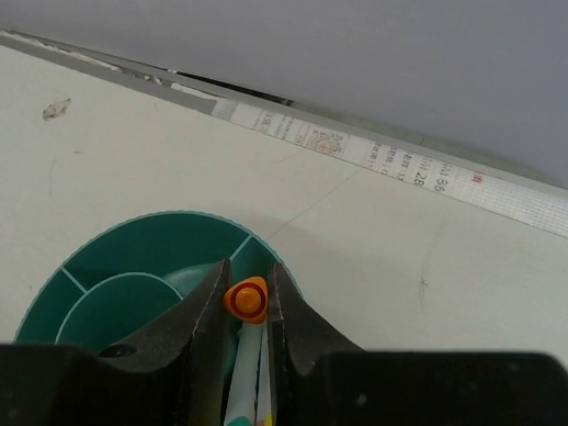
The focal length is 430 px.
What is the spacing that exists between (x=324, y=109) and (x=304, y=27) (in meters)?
0.084

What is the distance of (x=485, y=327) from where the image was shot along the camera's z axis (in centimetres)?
25.9

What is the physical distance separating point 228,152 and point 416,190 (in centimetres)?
15.2

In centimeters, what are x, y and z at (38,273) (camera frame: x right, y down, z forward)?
(-19.7, 4.9, 33.4)

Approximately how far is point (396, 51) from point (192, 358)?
0.274m

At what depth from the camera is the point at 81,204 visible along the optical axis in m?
0.360

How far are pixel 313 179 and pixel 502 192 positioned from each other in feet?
0.442

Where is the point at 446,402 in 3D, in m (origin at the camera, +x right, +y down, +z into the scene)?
(0.012, 0.014, 0.032)

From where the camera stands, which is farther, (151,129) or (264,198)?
(151,129)

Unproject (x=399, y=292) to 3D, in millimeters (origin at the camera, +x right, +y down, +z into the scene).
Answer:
(74, 51, 278)

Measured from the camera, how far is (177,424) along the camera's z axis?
58 millimetres

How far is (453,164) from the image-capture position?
13.00 inches

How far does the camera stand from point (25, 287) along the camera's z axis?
0.331 m

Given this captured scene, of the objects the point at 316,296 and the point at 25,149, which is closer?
the point at 316,296

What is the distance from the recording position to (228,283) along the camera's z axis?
0.126 m

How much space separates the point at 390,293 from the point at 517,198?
11.5 cm

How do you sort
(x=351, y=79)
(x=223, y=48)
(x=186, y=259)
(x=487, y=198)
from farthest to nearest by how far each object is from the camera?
1. (x=223, y=48)
2. (x=351, y=79)
3. (x=487, y=198)
4. (x=186, y=259)

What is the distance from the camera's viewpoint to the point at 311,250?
30.2 centimetres

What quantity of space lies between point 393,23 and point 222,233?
173 millimetres

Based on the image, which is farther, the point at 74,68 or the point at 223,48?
the point at 74,68

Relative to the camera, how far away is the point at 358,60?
318mm

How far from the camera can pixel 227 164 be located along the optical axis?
352 mm

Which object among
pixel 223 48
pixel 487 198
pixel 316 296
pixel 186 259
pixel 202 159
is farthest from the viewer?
pixel 223 48
